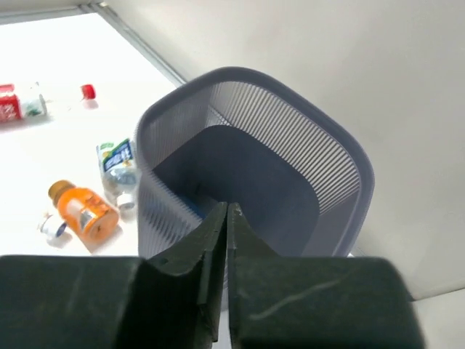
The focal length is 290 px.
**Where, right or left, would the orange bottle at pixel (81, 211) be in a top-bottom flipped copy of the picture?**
left

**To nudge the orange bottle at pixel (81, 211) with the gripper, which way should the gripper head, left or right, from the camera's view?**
left

